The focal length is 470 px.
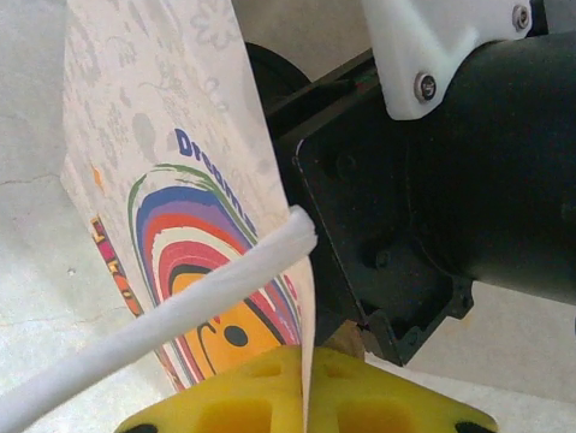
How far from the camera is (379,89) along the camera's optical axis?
9.1cm

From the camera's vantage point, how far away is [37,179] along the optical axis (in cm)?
28.5

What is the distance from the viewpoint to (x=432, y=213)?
101 mm

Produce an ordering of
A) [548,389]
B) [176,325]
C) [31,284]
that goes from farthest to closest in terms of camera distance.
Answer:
[548,389] → [31,284] → [176,325]

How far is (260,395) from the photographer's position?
73 mm

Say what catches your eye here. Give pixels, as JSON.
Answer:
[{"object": "paper wall", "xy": [150, 135]}]

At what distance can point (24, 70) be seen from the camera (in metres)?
0.291

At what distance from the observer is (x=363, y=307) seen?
0.327 feet

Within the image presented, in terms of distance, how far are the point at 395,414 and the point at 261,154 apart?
1.85 inches

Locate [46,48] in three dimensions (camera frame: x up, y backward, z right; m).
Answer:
(0.107, -0.298, -0.154)

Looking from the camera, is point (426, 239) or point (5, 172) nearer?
point (426, 239)

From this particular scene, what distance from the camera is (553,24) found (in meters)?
0.130

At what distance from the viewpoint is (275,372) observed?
0.267ft

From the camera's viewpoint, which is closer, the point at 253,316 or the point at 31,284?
the point at 253,316

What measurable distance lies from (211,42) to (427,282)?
0.071 metres

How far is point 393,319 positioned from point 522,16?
0.076 m

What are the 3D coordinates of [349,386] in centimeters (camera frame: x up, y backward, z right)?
(-2.7, -7.5, 1.0)

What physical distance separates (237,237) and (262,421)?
0.150ft
